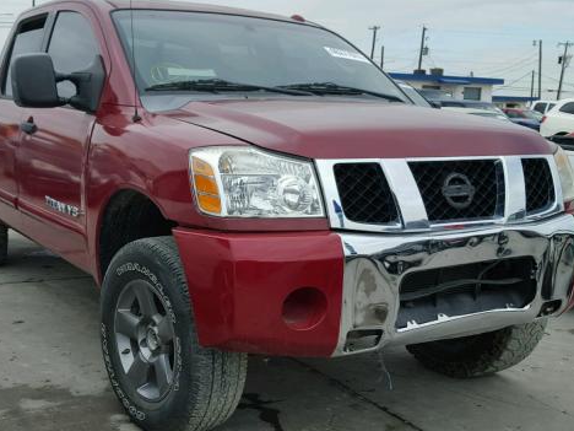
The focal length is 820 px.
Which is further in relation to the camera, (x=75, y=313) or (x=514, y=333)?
(x=75, y=313)

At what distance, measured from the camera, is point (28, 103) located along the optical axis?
12.1 ft

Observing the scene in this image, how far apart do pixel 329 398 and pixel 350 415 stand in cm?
21

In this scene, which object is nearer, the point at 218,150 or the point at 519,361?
the point at 218,150

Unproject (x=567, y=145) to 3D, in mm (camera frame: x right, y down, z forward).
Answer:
(2042, -510, 5992)

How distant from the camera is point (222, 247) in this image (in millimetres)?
2748

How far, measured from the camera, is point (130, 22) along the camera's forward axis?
4005mm

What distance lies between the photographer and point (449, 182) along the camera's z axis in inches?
121

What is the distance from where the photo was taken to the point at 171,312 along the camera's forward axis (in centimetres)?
303

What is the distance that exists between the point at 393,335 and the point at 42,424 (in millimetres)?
1585

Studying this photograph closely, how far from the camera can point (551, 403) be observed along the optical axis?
3986 millimetres

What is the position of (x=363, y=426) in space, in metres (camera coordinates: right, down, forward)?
(0.34, 0.93, 3.59)

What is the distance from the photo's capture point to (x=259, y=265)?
271cm

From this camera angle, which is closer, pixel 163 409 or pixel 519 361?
pixel 163 409

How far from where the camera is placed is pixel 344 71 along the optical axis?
4.34 metres

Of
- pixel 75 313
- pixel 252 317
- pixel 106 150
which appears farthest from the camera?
pixel 75 313

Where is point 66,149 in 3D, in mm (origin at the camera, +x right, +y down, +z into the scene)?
(-1082, -325, 3979)

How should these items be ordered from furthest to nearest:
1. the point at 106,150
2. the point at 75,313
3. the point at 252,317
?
the point at 75,313
the point at 106,150
the point at 252,317

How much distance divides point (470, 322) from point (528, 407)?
105 centimetres

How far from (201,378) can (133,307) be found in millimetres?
572

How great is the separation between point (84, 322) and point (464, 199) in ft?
9.31

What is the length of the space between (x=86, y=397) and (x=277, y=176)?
1.63 metres

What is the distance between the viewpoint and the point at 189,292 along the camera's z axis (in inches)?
114
